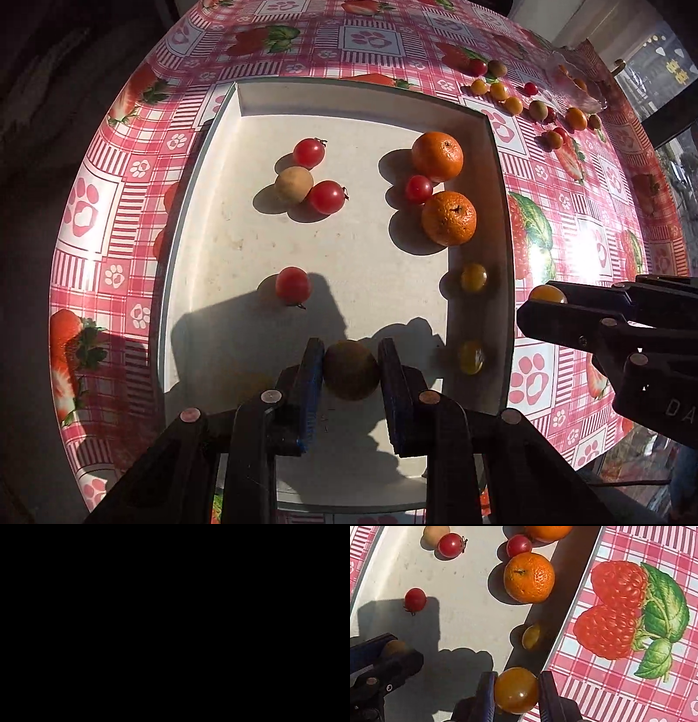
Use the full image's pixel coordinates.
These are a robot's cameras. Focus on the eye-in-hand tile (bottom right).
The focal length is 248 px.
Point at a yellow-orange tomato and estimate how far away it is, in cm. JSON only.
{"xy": [516, 689], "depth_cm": 10.9}
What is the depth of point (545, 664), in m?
0.154
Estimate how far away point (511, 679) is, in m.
0.111
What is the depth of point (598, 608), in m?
0.182
